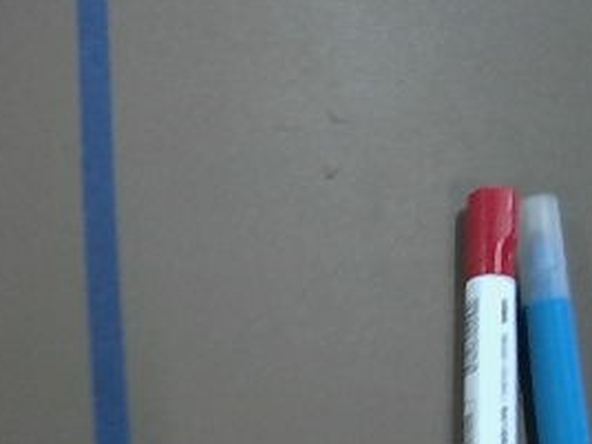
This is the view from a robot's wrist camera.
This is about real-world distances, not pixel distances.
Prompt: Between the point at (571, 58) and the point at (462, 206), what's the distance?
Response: Roughly 75 millimeters

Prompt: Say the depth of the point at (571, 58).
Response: Roughly 374 millimeters

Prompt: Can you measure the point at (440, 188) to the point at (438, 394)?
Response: Roughly 70 millimeters

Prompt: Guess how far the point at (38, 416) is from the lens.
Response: Roughly 291 millimeters

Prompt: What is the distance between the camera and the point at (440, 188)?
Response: Roughly 344 millimeters

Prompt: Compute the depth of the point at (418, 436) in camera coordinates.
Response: Roughly 308 millimeters

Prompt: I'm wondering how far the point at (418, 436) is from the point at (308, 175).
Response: Roughly 91 millimeters

